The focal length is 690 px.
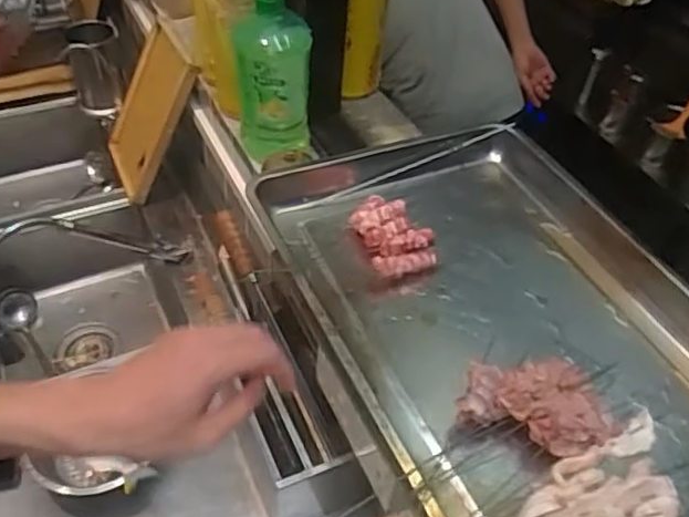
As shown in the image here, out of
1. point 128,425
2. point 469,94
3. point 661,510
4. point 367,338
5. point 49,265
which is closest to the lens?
point 128,425

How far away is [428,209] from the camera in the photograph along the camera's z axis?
850 millimetres

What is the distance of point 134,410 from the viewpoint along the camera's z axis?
474 mm

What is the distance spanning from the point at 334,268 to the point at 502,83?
930mm

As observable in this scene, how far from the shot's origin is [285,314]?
3.115ft

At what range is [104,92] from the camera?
1.318m

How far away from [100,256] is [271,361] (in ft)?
2.589

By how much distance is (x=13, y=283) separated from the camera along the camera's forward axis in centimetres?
121.4

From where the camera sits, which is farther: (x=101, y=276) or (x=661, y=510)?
(x=101, y=276)

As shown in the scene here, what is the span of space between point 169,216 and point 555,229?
2.168ft

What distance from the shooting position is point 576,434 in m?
0.630

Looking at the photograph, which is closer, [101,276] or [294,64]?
[294,64]

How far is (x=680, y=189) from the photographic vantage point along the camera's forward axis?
1.636 metres

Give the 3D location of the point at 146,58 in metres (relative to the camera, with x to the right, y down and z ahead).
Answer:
(-0.350, -0.354, 1.190)

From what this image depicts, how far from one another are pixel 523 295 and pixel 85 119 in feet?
3.208

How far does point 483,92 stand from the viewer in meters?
1.558

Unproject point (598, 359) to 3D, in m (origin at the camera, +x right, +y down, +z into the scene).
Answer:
(0.260, 0.102, 0.729)

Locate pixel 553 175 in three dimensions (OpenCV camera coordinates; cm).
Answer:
(26.2, -10.6, 88.0)

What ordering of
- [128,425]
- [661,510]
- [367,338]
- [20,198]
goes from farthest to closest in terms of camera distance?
[20,198]
[367,338]
[661,510]
[128,425]

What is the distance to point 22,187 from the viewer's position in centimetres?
138.2

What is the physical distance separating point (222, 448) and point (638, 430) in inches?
18.90

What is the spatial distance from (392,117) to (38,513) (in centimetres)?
72.3

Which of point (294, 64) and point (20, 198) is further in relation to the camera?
point (20, 198)
